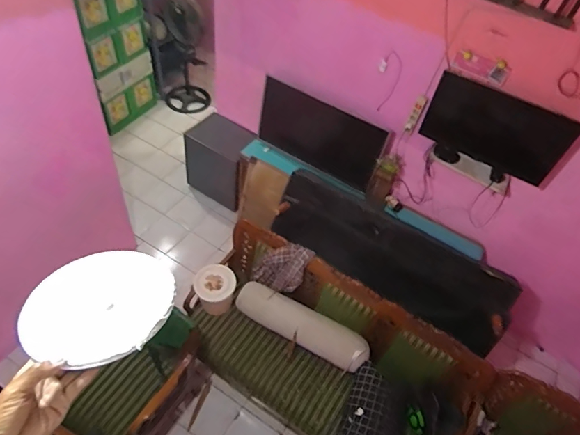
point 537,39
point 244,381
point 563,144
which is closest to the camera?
point 537,39

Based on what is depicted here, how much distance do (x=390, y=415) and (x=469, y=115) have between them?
188.5 cm

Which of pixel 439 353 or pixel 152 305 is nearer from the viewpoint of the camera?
pixel 152 305

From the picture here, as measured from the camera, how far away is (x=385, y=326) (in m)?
2.474

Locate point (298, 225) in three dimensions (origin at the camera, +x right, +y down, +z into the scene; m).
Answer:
(0.059, 0.055, 2.973)

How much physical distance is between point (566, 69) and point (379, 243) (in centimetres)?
137.8

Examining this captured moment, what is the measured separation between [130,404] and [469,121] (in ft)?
8.565

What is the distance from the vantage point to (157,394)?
92.18 inches

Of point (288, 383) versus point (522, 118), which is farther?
point (288, 383)

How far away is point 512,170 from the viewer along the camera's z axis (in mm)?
2616

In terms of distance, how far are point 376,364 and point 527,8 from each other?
82.06 inches

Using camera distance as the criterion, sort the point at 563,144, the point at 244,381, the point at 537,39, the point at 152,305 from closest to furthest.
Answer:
the point at 152,305 → the point at 537,39 → the point at 563,144 → the point at 244,381

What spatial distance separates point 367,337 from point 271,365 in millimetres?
649

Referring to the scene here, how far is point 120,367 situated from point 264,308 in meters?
0.929

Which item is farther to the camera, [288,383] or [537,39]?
[288,383]

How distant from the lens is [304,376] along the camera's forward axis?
2620 mm

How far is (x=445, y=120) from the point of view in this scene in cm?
270.6

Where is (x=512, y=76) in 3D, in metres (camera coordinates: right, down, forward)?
(1.220, -0.769, 2.284)

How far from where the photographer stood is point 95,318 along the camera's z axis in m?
0.529

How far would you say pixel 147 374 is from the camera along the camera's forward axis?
2368 millimetres

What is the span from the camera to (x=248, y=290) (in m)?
2.867

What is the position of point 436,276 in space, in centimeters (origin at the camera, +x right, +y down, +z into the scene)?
(94.5, 38.3, 269.9)

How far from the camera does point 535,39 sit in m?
2.134
